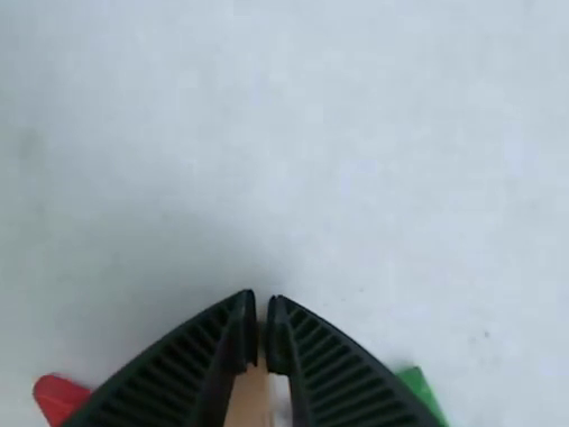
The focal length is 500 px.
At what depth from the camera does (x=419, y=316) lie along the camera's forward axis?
125 millimetres

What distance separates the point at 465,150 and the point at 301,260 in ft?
0.146

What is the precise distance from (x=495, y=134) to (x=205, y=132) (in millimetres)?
63

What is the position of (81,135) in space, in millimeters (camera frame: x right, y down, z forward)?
(-46, -17, 114)

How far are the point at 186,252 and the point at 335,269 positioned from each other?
0.036m

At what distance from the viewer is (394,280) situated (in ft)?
0.401

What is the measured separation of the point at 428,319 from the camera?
0.126 metres

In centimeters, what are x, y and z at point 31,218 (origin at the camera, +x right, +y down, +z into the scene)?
(-6.1, 0.1, 12.2)

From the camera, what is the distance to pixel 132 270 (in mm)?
125

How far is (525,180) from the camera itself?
0.113 metres

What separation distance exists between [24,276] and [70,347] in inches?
0.89

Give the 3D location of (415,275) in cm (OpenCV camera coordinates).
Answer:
(3.2, 1.5, 12.2)

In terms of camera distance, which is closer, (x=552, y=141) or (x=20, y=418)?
(x=552, y=141)

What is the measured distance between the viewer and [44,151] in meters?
0.116

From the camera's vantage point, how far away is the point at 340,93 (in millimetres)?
108

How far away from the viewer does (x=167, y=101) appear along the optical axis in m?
0.111

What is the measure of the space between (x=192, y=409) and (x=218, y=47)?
0.071 meters

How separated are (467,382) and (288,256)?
0.191 feet

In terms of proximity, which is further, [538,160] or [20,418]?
[20,418]

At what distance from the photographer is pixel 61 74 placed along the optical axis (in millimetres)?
110

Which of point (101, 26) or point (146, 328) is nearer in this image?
point (101, 26)
